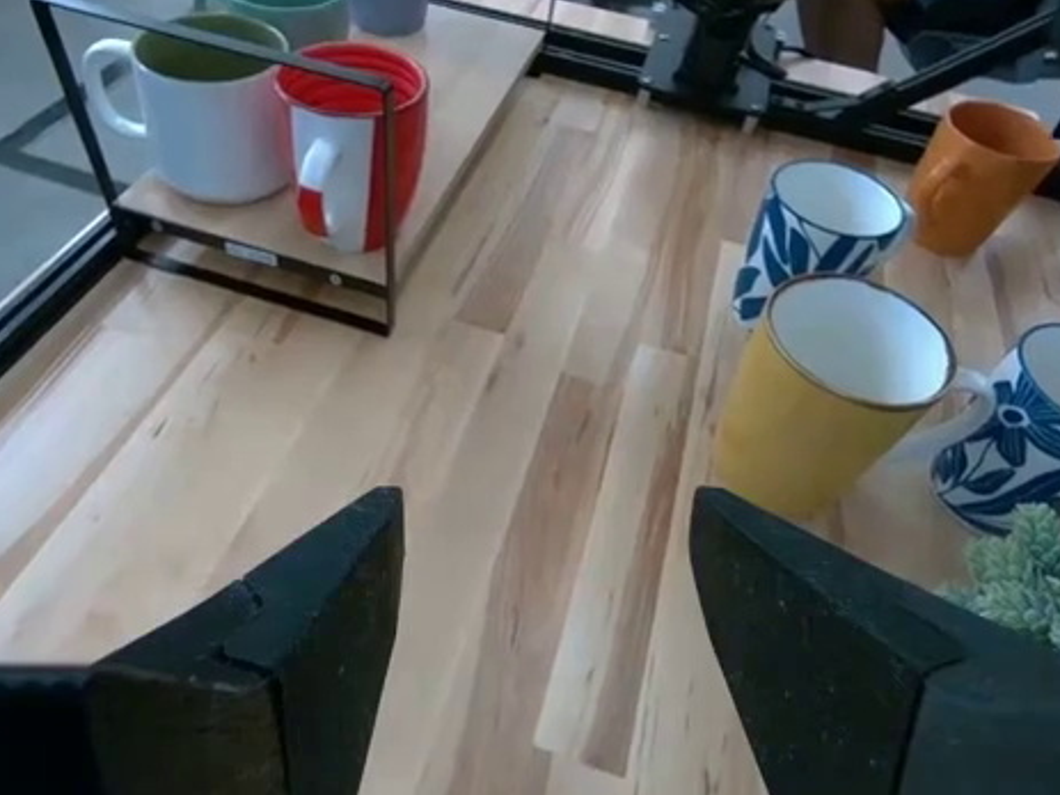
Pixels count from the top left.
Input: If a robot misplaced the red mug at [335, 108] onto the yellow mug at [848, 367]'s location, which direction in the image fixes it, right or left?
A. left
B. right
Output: A. left
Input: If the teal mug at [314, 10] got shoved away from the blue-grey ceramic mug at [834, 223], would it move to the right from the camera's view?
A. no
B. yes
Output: A. no
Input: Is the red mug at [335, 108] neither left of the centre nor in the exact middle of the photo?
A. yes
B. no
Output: B. no
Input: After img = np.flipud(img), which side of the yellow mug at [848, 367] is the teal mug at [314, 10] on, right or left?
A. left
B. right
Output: A. left
